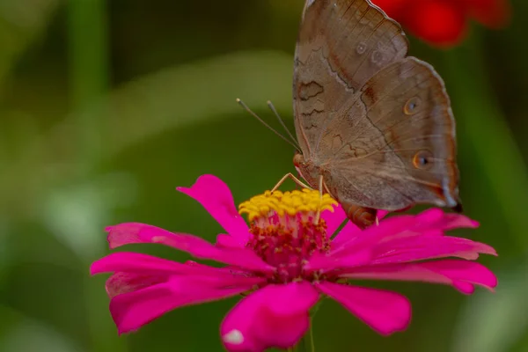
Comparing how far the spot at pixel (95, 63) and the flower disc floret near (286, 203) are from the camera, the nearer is the flower disc floret near (286, 203).
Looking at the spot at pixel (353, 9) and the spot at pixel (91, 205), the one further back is the spot at pixel (91, 205).
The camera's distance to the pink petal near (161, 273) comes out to 0.18 m.
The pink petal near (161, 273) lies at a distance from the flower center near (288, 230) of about 0.03 m.
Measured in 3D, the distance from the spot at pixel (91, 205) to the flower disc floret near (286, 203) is 0.06 m.
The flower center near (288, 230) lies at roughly 0.20 m from the camera.
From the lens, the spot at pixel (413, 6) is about 0.27 m away.
